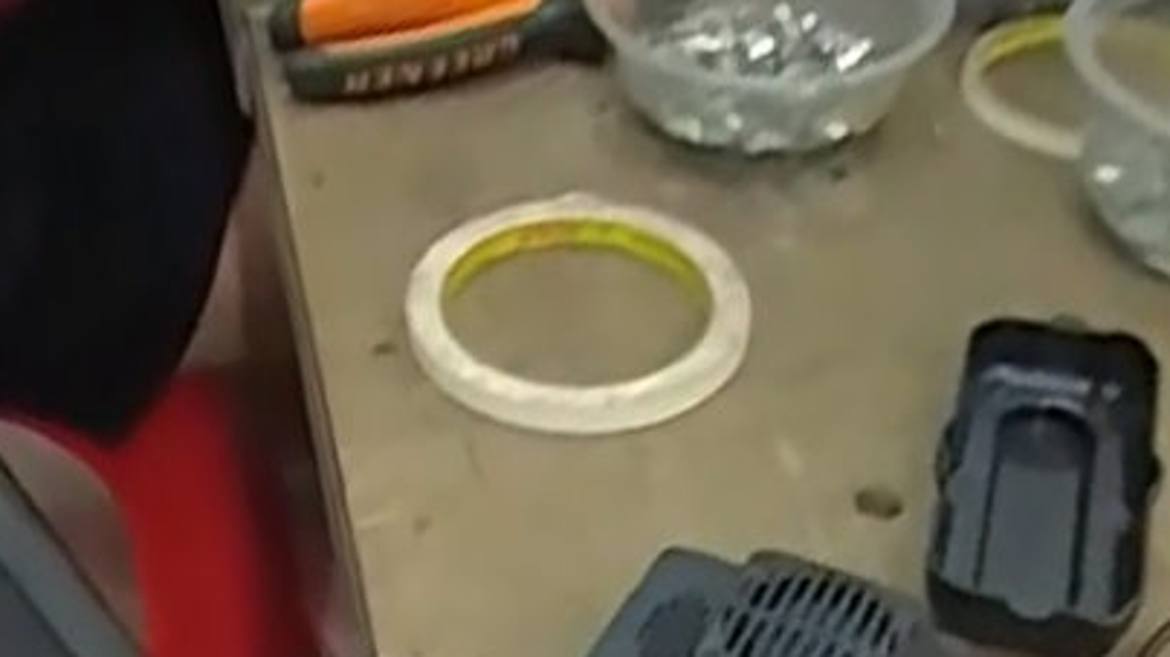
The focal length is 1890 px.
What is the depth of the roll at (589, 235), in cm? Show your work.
Endpoints: (403, 314), (752, 314)
Physical size ≈ 10.1 cm
Size in pixels = 752 - 403 = 349 px
Distance = focal length × physical size / size in pixels = 1890 × 10.1 / 349 = 54.7 cm
